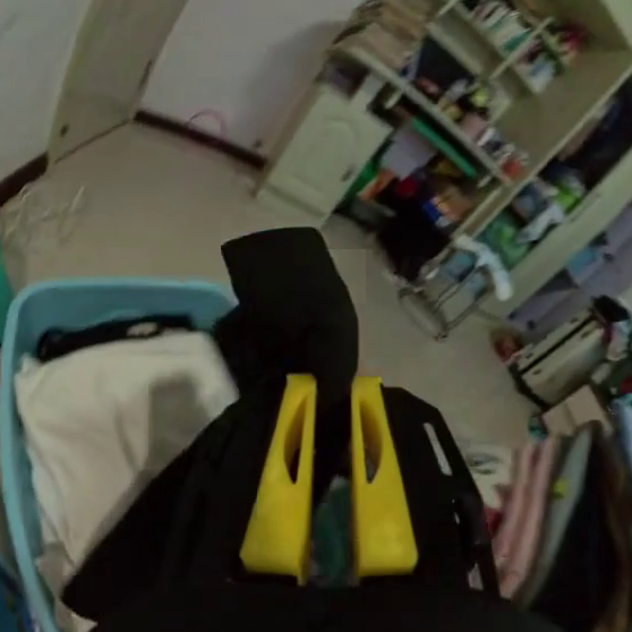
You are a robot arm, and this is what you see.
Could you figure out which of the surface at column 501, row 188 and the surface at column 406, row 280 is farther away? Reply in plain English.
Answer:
the surface at column 406, row 280
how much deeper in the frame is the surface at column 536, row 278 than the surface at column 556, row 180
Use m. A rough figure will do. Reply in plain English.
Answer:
About 0.6 m.
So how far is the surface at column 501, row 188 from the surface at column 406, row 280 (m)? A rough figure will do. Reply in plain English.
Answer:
My estimate is 1.2 m.
